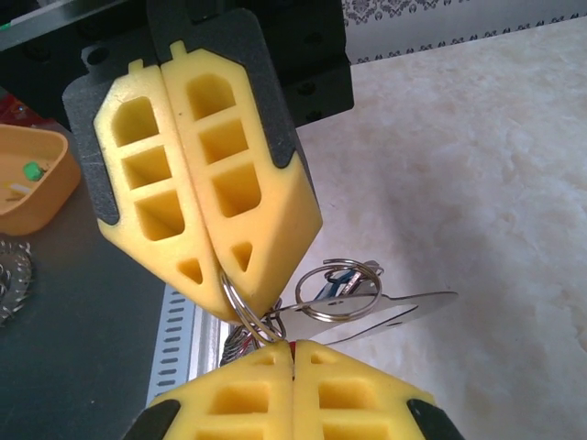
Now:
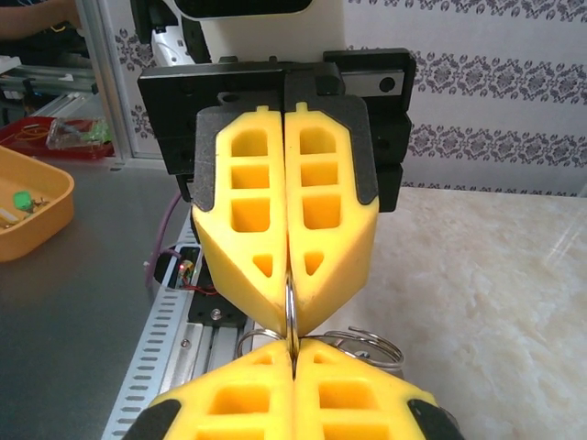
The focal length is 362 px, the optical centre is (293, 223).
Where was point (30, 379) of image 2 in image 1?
[82, 330]
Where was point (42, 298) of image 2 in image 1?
[73, 257]
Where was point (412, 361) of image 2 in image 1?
[443, 243]
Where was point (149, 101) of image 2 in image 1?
moved
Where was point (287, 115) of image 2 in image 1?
moved
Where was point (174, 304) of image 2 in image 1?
hidden
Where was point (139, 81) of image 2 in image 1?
moved
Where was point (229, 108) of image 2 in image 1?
moved
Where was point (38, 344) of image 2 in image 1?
[81, 298]
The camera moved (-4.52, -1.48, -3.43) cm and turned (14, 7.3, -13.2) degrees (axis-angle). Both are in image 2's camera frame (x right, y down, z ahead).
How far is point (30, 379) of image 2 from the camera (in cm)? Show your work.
In image 1: (82, 330)
Lens distortion: small
Without the rotation = (82, 330) rotated by (-14, -7.3, 13.2) degrees = (-46, 381)
Disparity in x = -46 - 30 = -76 px
Pixels from centre = -46 - 293 = -339 px
Depth = (focal length × move right - pixels from centre × move ahead) / disparity = (362 × (-4.52) - (-339) × (-3.43)) / (-76) = (-1636.24 - 1162.77) / (-76) = -2799.01 / (-76) = 36.8 cm
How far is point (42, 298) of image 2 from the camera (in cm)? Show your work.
In image 1: (73, 257)
Lens distortion: small
Without the rotation = (73, 257) rotated by (-14, -7.3, 13.2) degrees = (-19, 292)
Disparity in x = -19 - 42 = -61 px
Pixels from centre = -19 - 293 = -312 px
Depth = (focal length × move right - pixels from centre × move ahead) / disparity = (362 × (-4.52) - (-312) × (-3.43)) / (-61) = (-1636.24 - 1070.16) / (-61) = -2706.4 / (-61) = 44.4 cm
